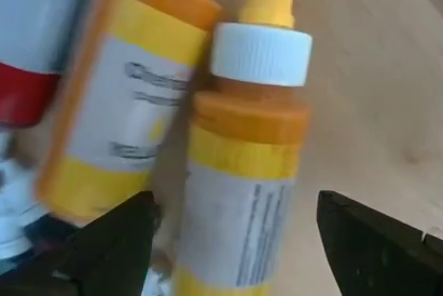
Question: quick check: the yellow-orange bottle located at (126, 98) left or right of the tool tip
Answer: Left

Question: The red bottle located at (9, 50) is the target. How far do I shift sideways and vertically to align? Use inches. A rough figure will do.
Answer: Left: 3 in, then up: 2 in

Question: I'd like the distance from the camera to the yellow-orange bottle located at (126, 98). Use inches. A rough figure will do.
Answer: About 4 in

Question: Should the gripper go up or down in the onboard camera view so it's aimed squarely at the yellow-orange bottle located at (126, 98)?
Answer: Up

